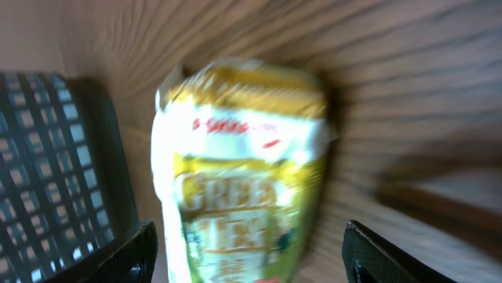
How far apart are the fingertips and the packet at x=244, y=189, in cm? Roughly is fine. 2
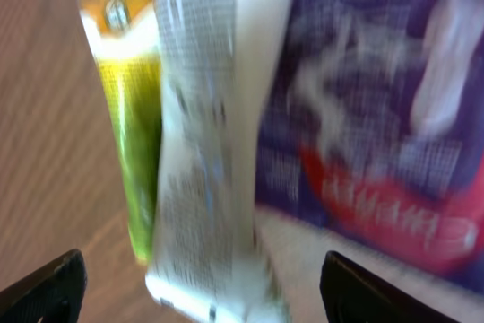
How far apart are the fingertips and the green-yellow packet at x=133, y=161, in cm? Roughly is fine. 6
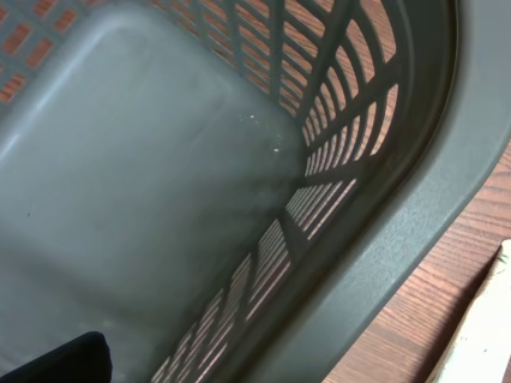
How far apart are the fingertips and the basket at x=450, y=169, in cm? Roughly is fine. 6
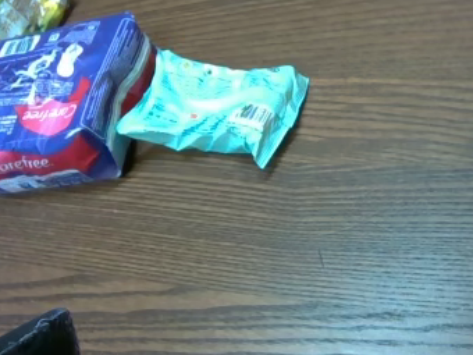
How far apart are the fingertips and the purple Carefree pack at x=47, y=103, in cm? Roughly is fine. 28
